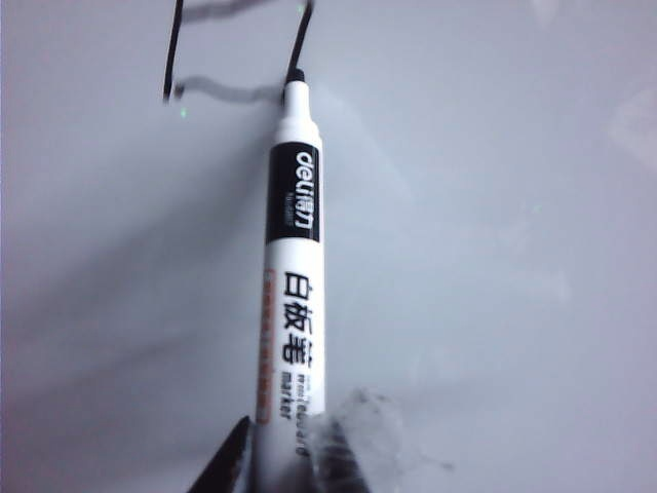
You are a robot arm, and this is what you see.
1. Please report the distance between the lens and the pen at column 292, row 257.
10.8 cm
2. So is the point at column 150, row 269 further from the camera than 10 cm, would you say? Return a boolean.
true
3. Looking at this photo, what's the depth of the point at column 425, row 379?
18.2 cm
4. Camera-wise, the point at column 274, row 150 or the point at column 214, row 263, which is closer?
the point at column 274, row 150
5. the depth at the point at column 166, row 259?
18.1 cm
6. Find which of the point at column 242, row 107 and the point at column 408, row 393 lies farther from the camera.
the point at column 408, row 393
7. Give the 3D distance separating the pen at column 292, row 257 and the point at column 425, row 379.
10.0 cm
